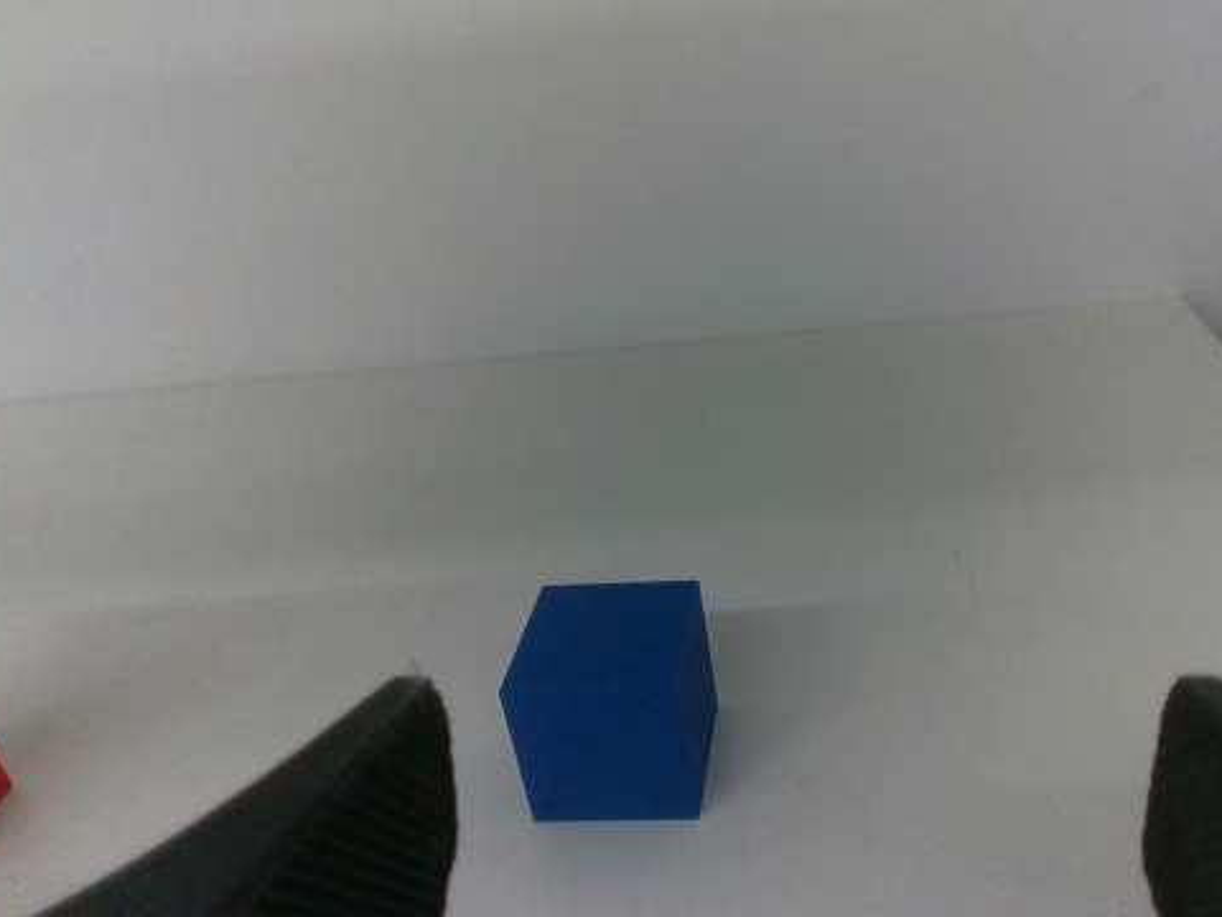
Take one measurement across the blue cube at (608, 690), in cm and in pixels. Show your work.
Physical size ≈ 6.7 cm
Edge pixels: (608, 584), (608, 818)
Size in the image = 818 − 584 = 234 px
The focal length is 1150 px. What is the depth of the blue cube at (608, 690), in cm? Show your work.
Depth = focal length × physical size / size in the image = 1150 × 6.7 / 234 = 32.9 cm
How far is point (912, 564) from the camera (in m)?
0.435
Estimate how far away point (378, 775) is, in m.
0.098
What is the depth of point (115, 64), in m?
0.572
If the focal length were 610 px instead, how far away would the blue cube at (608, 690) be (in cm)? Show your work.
Depth = focal length × physical size / size in the image = 610 × 6.7 / 234 = 17.5 cm
